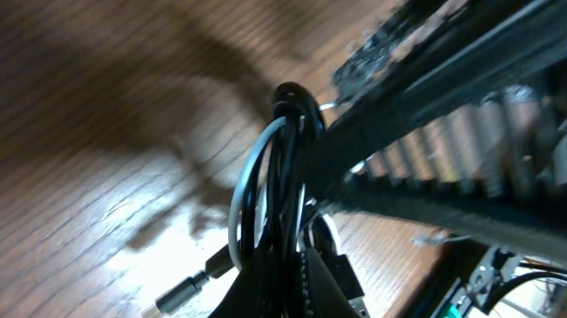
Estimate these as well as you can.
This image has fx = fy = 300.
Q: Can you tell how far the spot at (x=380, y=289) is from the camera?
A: about 24 centimeters
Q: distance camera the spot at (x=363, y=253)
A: about 23 centimeters
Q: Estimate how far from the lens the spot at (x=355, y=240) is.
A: about 22 centimeters
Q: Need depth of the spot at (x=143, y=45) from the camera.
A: about 13 centimeters
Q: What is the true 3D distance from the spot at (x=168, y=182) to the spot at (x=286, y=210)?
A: about 8 centimeters
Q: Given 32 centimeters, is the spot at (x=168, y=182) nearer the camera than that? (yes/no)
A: yes
